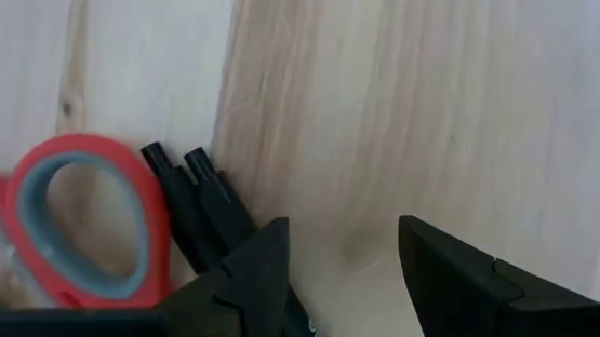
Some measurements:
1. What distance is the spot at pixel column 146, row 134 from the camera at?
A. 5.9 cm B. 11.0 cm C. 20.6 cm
B
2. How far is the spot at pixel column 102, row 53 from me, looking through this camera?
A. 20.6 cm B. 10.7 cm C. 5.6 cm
B
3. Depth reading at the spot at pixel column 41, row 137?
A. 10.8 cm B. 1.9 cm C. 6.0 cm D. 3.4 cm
A
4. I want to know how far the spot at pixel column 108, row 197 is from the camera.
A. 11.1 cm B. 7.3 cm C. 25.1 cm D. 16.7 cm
A
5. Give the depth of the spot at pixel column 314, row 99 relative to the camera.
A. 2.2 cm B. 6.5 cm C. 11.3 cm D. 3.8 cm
C
